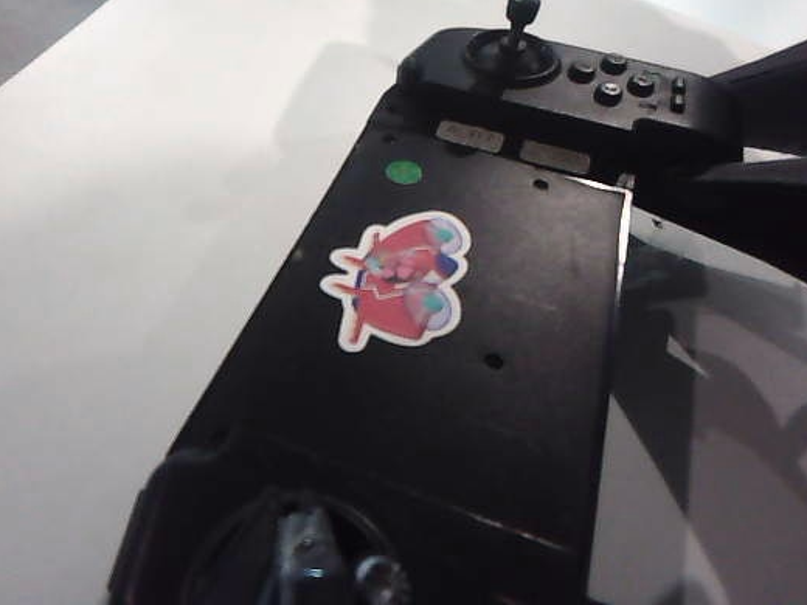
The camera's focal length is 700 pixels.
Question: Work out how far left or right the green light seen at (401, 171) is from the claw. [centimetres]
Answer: 2.1 centimetres right, roughly.

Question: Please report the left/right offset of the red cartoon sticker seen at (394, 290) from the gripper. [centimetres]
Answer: 1.8 centimetres right, roughly.

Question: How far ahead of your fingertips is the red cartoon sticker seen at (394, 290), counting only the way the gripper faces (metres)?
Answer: Approximately 0.077 metres.

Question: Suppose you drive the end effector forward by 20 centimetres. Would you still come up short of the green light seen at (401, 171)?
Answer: no

